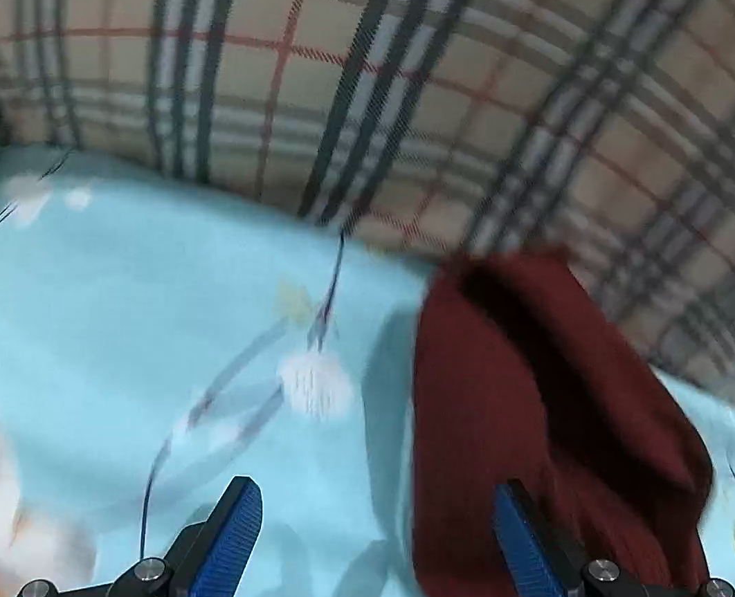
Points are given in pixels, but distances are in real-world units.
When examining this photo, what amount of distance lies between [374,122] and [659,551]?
0.735 ft

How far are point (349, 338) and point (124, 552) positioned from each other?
121mm

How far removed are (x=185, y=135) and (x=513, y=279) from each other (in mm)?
144

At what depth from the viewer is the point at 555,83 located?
12.9 cm

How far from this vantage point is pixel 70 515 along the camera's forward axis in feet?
0.351

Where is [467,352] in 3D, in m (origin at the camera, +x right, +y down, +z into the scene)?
(0.036, 0.019, 0.153)

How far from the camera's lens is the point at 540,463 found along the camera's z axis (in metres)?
0.135

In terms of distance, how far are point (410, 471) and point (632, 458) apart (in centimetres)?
9.9

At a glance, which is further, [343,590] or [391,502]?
[391,502]

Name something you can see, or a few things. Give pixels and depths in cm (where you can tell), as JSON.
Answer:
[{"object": "big plaid quilt", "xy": [386, 61], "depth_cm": 13.2}, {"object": "dark red garment", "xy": [552, 407]}, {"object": "light blue flowered sheet", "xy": [109, 338], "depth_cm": 14.4}]

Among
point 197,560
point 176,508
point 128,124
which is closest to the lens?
point 197,560

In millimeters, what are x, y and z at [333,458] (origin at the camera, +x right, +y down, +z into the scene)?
(-13, 60, 155)

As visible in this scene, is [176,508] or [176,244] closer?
[176,508]

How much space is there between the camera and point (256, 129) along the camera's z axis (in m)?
0.153

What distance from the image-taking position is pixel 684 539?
14.1cm

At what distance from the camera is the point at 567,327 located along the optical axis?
0.159 m

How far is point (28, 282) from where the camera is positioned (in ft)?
0.462

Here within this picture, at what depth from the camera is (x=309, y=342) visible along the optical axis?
170mm
